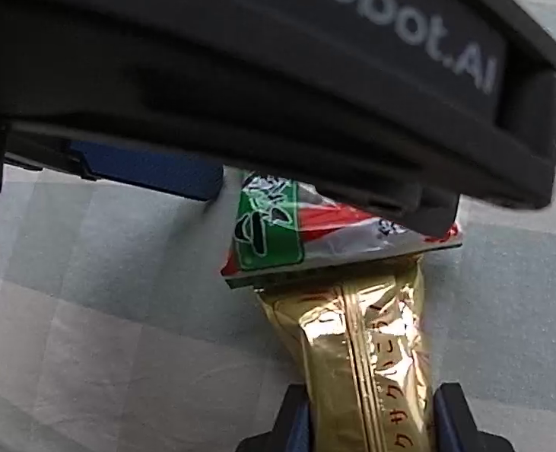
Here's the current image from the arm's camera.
<question>Is it more than 100 millimeters from the camera to the point at (9, 200)? (yes/no)</question>
<answer>yes</answer>
<question>Of the point at (217, 328) and the point at (268, 304), is the latter farther from the camera? (yes/no)</question>
<answer>no</answer>
<question>Measure how far the point at (217, 328) and the point at (367, 317) are from each other. Use mm. Answer in a sentence.</question>
<answer>The distance separating the point at (217, 328) and the point at (367, 317) is roughly 60 millimeters.</answer>
<question>How far back from the lens is the point at (412, 307) (mm)? Answer in a sentence.</question>
<answer>The range from the camera to the point at (412, 307) is 115 millimeters.</answer>
